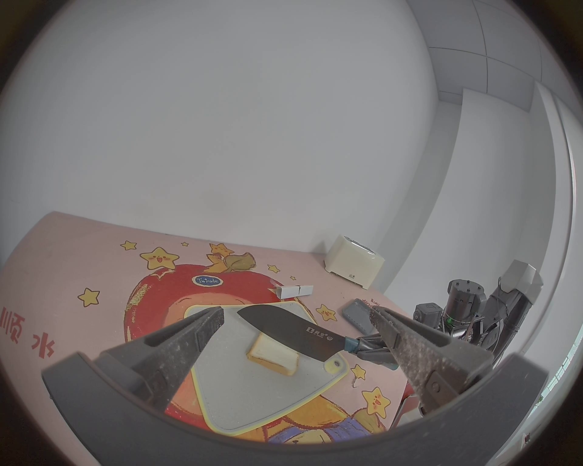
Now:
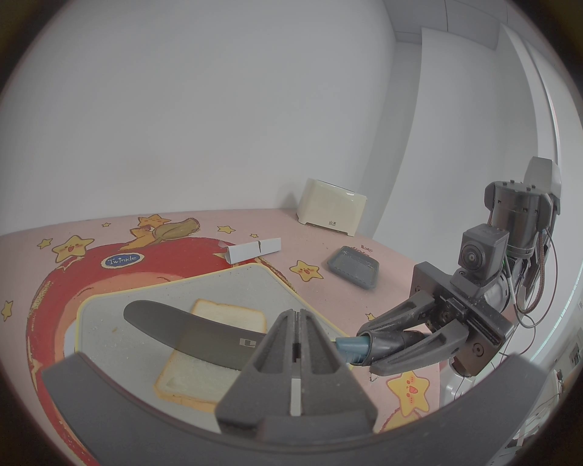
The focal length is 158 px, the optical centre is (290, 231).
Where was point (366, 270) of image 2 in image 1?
[369, 321]
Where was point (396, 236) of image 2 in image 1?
[408, 292]
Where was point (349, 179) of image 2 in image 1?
[374, 233]
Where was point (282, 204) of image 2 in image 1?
[313, 249]
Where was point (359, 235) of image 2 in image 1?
[372, 289]
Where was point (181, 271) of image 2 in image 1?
[249, 298]
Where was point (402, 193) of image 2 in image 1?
[421, 253]
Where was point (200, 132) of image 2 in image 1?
[268, 189]
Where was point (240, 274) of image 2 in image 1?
[286, 307]
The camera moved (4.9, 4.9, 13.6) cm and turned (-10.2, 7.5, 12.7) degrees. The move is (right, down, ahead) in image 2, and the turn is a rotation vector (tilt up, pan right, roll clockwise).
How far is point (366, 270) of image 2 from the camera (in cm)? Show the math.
Match in image 1: (369, 321)
Lens distortion: too large to triangulate
Estimated depth ~ 34.2 cm
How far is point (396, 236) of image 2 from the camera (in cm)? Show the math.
Match in image 1: (408, 292)
Lens distortion: too large to triangulate
Estimated depth ~ 112.1 cm
